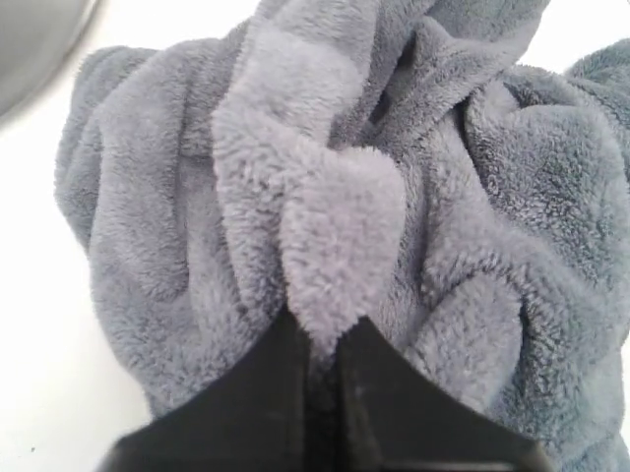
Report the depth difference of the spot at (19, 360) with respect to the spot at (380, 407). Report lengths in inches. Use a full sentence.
The camera's distance to the spot at (19, 360) is greater than its distance to the spot at (380, 407) by 8.1 inches.
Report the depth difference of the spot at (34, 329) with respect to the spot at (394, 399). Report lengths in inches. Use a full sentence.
The camera's distance to the spot at (34, 329) is greater than its distance to the spot at (394, 399) by 8.0 inches.
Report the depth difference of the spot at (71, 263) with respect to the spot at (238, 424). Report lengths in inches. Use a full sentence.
The camera's distance to the spot at (71, 263) is greater than its distance to the spot at (238, 424) by 8.2 inches.
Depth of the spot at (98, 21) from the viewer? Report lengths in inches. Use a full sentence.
The spot at (98, 21) has a depth from the camera of 10.5 inches.
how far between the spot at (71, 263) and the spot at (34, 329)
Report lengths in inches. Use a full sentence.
In the real scene, the spot at (71, 263) and the spot at (34, 329) are separated by 1.7 inches, point to point.
